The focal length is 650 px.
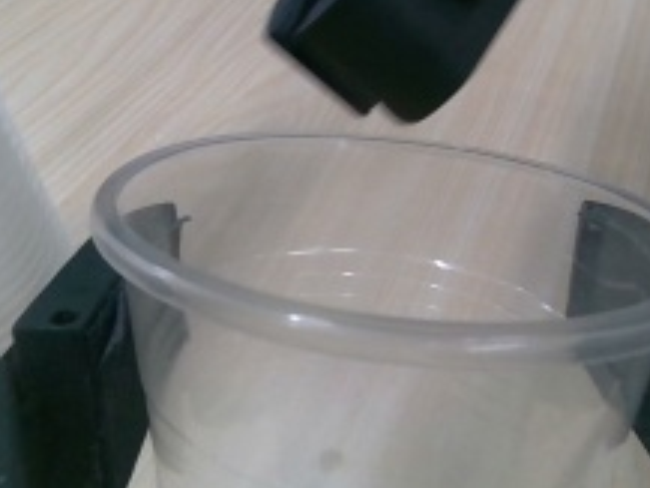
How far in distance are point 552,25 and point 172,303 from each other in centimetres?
31.7

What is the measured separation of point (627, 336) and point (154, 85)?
0.927 feet

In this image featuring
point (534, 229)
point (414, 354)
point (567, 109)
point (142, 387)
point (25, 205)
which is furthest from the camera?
point (567, 109)

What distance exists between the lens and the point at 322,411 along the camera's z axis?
6.2 centimetres

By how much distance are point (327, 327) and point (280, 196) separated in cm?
6.6

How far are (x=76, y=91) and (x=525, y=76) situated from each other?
0.213m

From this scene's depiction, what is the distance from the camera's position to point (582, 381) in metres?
0.063

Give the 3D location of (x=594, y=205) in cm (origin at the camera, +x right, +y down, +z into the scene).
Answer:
(4.2, -0.6, 10.1)

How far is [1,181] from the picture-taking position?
0.526ft

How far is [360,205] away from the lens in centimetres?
13.0

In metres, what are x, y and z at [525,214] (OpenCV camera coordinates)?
(0.035, -0.005, 0.116)

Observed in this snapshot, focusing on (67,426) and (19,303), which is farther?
(19,303)

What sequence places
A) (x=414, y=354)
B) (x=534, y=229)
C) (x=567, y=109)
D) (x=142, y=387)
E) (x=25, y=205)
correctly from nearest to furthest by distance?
(x=414, y=354) < (x=142, y=387) < (x=534, y=229) < (x=25, y=205) < (x=567, y=109)

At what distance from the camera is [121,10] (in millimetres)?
362

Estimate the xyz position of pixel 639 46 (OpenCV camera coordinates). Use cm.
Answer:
(15.1, -9.5, 31.0)

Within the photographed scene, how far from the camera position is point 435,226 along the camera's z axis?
12.8cm

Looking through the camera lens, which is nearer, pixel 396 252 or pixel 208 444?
pixel 208 444

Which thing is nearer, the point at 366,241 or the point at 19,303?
the point at 366,241

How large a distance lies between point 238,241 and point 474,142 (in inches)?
6.85

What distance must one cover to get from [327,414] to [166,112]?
252mm

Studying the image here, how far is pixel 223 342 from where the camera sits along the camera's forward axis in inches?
2.49

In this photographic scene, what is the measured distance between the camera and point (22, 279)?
0.571 feet

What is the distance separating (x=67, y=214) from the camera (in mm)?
248
